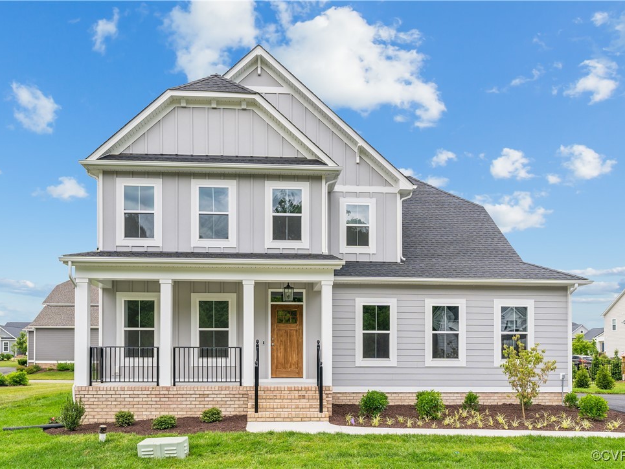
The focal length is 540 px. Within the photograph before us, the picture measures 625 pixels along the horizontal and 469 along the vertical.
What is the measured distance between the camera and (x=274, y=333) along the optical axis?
558 inches

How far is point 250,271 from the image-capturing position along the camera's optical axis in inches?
500

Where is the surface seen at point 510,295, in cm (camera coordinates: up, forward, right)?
(-166, 1487, 543)

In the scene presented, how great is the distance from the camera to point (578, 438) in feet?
34.6

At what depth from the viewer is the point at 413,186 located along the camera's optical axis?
1543 cm

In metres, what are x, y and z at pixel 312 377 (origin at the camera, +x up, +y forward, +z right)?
(-3.75, 14.20, 0.00)

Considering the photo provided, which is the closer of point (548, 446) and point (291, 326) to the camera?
point (548, 446)

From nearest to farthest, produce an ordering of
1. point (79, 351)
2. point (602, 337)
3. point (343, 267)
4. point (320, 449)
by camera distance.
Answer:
point (320, 449), point (79, 351), point (343, 267), point (602, 337)

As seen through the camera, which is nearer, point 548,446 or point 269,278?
point 548,446

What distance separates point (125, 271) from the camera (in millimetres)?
12454

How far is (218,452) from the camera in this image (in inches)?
370

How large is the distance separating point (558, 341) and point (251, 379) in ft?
27.8

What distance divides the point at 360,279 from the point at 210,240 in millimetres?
4030

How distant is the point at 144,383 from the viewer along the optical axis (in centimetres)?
1279

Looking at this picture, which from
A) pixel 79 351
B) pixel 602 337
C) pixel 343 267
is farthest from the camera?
pixel 602 337

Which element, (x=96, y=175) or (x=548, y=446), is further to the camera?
(x=96, y=175)

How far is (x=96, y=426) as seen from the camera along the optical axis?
466 inches

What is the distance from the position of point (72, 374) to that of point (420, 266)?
22.7 meters

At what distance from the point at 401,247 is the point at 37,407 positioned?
36.8 ft

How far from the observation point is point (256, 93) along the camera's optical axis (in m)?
13.8

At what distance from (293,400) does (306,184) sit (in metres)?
5.28

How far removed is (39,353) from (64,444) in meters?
27.1

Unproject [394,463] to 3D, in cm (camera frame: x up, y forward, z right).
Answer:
(-372, 881, 134)
